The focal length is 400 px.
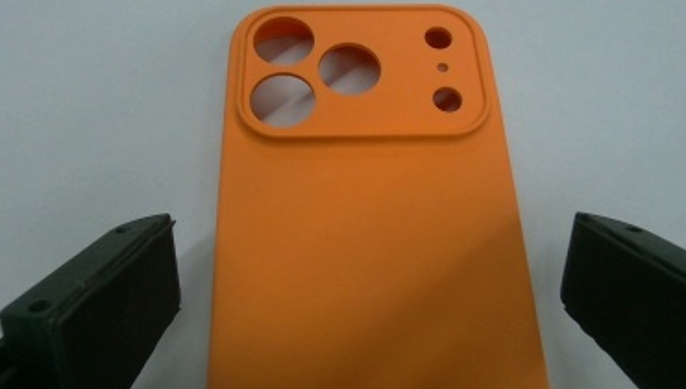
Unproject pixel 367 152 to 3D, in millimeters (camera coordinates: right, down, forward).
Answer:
(6, -11, 105)

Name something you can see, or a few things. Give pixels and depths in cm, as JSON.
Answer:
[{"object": "case", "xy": [370, 250], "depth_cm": 9.6}]

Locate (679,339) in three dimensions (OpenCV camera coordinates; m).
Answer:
(0.050, 0.022, 0.061)

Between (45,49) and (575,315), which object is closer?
(575,315)

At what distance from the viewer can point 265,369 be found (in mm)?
86

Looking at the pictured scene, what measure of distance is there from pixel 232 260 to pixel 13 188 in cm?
7.0

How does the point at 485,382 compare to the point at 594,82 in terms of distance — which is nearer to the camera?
the point at 485,382

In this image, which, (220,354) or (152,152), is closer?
(220,354)

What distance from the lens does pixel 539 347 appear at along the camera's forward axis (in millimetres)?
86

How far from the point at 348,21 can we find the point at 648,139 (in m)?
0.096

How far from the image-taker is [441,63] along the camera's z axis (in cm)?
11.5

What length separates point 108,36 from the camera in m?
0.127

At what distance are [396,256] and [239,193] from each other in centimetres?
4.2

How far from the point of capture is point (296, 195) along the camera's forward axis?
10.0cm

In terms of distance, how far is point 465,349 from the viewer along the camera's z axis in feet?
0.273

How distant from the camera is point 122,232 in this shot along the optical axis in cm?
7.6

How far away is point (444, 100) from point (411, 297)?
2.22 inches

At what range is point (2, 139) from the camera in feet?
0.371
